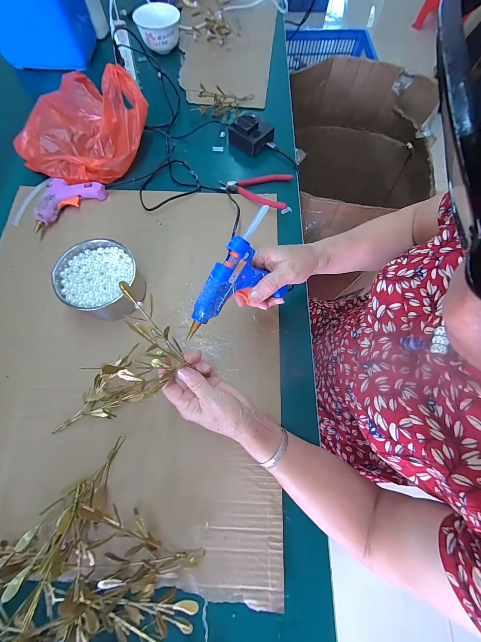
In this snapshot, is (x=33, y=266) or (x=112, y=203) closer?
(x=33, y=266)

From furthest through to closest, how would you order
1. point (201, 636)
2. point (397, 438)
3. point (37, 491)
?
point (37, 491)
point (201, 636)
point (397, 438)

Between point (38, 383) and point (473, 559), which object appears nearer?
point (473, 559)

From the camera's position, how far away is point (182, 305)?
0.429 metres

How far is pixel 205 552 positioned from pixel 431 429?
306mm

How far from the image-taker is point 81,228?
1.582ft

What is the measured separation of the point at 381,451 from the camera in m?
0.251

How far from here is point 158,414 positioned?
37.1 centimetres

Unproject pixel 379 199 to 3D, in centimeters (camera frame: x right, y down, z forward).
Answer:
(55.9, -48.6, 100.7)

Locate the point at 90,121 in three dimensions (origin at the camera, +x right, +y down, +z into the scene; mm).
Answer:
(-307, -407, 512)

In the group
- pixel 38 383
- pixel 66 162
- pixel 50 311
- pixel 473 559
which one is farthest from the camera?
pixel 66 162

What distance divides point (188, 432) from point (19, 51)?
3.377 feet

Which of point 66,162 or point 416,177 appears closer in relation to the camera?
point 66,162

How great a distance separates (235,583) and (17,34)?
1.205m

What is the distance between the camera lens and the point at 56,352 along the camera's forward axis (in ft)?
1.317

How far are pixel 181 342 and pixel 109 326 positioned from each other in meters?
0.124

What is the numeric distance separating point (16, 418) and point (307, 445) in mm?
423

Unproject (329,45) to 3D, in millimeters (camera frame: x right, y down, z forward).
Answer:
(486, -1498, 1362)

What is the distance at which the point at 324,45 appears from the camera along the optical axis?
4.458 ft

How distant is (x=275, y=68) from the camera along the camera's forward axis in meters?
0.743

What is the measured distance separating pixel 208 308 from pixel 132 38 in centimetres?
80.5

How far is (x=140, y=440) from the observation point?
0.360 meters

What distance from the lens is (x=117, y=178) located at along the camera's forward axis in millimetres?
523
